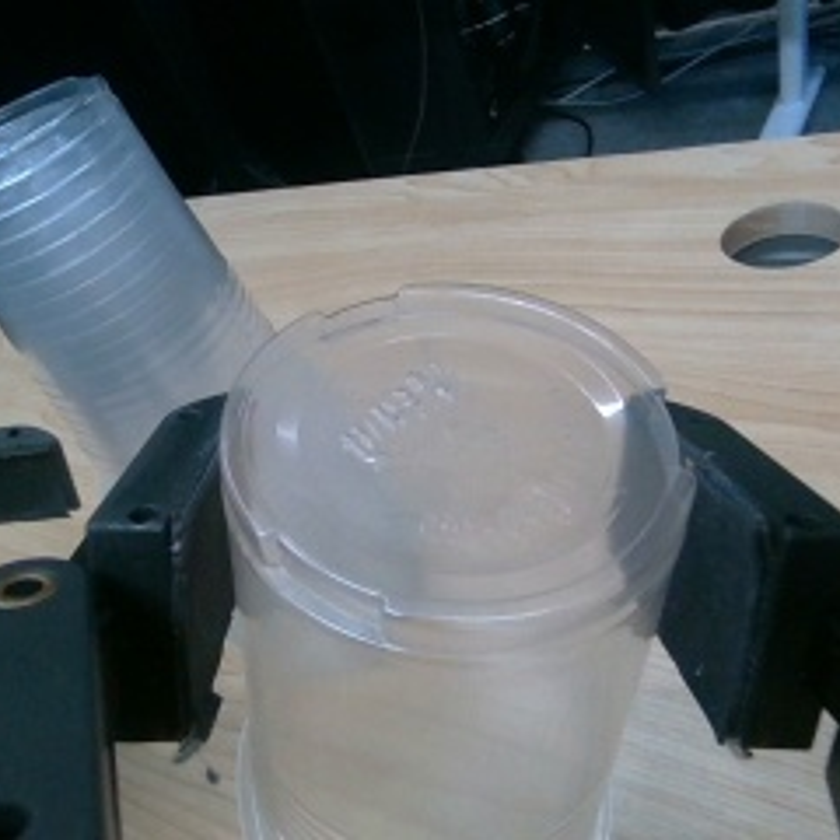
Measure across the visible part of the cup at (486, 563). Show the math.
Actual size ≈ 4.7 cm
Edge pixels: (236, 563), (673, 563)
Size in pixels = 673 - 236 = 437 px
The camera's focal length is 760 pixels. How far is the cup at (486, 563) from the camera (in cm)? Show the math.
Depth = focal length · actual size / size in pixels = 760 · 4.7 / 437 = 8.2 cm
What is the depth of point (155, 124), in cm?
148.4
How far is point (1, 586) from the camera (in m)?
0.070
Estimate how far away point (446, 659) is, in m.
0.076
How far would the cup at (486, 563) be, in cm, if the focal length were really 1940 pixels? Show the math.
Depth = focal length · actual size / size in pixels = 1940 · 4.7 / 437 = 20.9 cm
